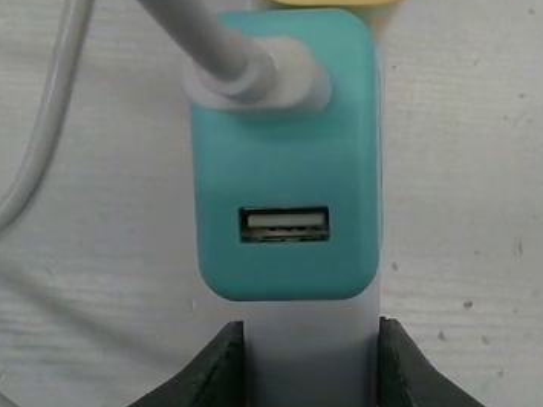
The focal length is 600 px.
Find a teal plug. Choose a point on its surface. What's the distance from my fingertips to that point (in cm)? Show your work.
Where the fingertips would meet: pixel (316, 328), depth ≈ 14.8 cm
Teal plug: pixel (286, 187), depth ≈ 10.6 cm
Forward = object depth - fingertip depth = 10.6 - 14.8 = -4.2 cm
Right of the fingertips ≈ -0.3 cm
Down from the fingertips ≈ -3.2 cm
Distance = √(forward² + right² + down²) = √((-4.2)² + (-0.3)² + (-3.2)²) = 5.3 cm
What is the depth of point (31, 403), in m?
0.20
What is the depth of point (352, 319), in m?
0.13
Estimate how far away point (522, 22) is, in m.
0.22
